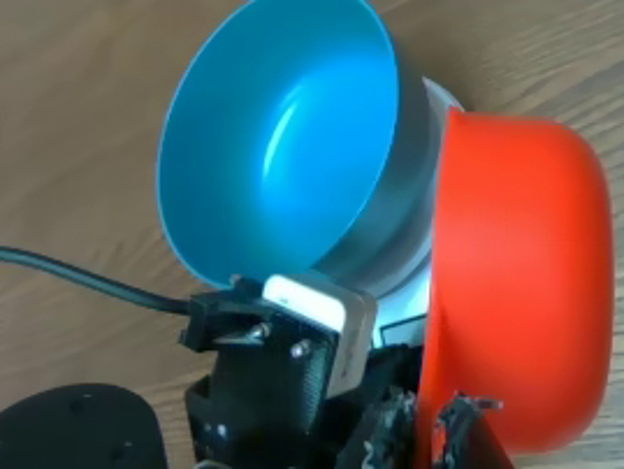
camera-to-surface at (186, 226) distance - 43.6 cm
camera-to-surface at (47, 119) distance - 75.5 cm
camera-to-surface at (172, 189) distance - 44.6 cm
camera-to-surface at (611, 138) distance - 37.6 cm
